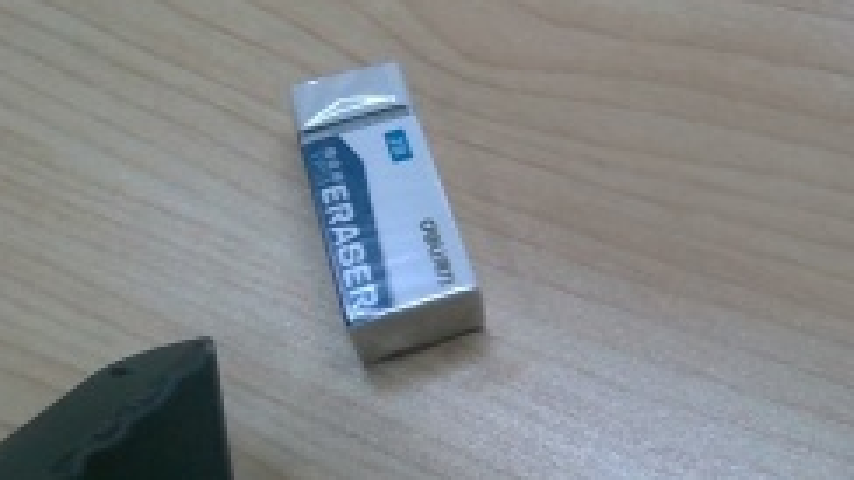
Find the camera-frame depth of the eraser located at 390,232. Roughly 4.0 in from the viewpoint.
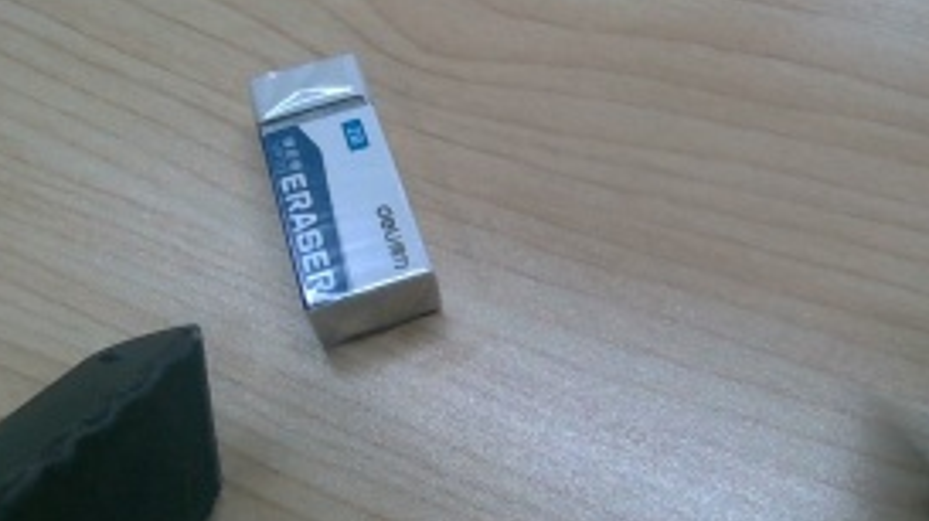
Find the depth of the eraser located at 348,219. Roughly 4.0 in from the viewpoint.
